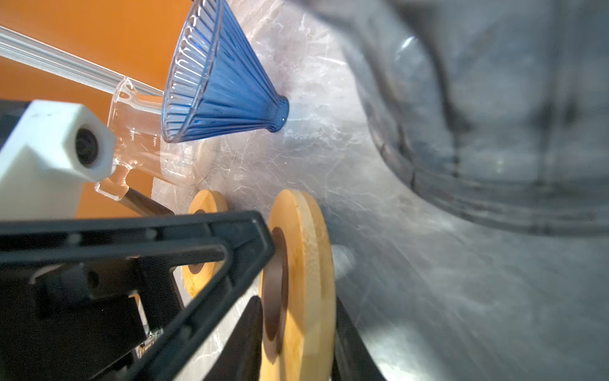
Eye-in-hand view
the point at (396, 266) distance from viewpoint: 10.3 cm
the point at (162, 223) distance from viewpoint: 6.0 cm
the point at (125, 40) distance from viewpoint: 51.3 cm
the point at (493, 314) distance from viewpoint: 7.7 cm
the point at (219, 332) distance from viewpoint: 21.3 cm
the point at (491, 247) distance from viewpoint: 8.0 cm
